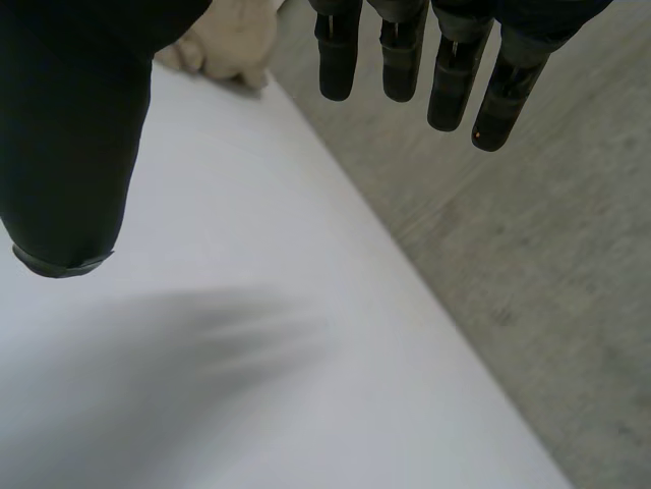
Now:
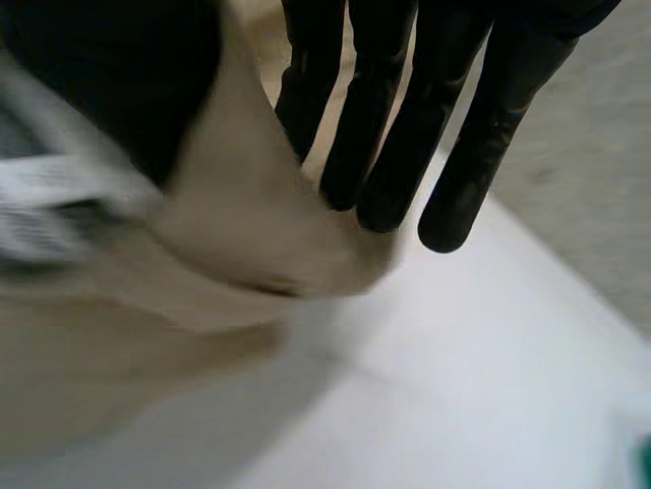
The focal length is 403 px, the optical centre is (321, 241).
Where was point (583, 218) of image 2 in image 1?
[524, 367]
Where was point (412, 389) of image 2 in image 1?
out of view
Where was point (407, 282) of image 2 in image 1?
[337, 439]
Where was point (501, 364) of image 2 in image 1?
out of view
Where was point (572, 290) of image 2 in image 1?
[501, 444]
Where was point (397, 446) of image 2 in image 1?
out of view
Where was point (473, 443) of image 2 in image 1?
out of view
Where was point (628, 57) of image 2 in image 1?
[576, 234]
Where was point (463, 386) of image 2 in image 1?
out of view
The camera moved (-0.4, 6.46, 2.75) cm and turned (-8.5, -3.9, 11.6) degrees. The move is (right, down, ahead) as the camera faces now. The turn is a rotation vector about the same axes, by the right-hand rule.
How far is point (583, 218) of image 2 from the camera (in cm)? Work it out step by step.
Same point in image 1: (524, 367)
Lens distortion: small
Without the rotation = (524, 367) rotated by (8.5, 3.9, -11.6) degrees = (569, 262)
Disparity in y = 262 - 218 = 44 px
Pixels from centre = 262 - 241 = 21 px
Depth = (focal length * move down - pixels from centre * move ahead) / disparity = (403 * 6.46 - 21 * 2.75) / 44 = (2603.38 - 57.75) / 44 = 2545.63 / 44 = 57.9 cm
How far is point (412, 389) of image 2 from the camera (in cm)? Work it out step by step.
Same point in image 1: out of view, so can't triangulate
Depth: about 21.3 cm
